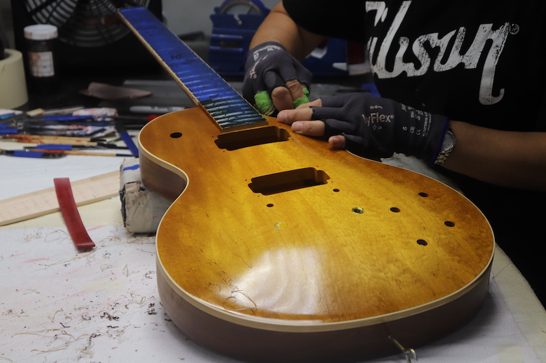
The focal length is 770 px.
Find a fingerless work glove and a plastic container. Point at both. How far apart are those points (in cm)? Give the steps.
Fingerless work glove: pixel (381, 126), depth ≈ 86.4 cm
Plastic container: pixel (41, 58), depth ≈ 135.2 cm
Gap in the image plane ≈ 54.9 cm
Depth gap = 135.2 - 86.4 = 48.8 cm
Straight-line distance = √(gap in the image plane² + depth gap²) = √(54.9² + 48.8²) = 73.5 cm
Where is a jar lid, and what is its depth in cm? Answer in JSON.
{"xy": [40, 32], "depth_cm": 131.1}
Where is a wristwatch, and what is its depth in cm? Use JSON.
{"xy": [446, 146], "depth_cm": 86.2}
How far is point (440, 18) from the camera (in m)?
0.932
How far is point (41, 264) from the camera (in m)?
0.844
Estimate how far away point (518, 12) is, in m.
0.867
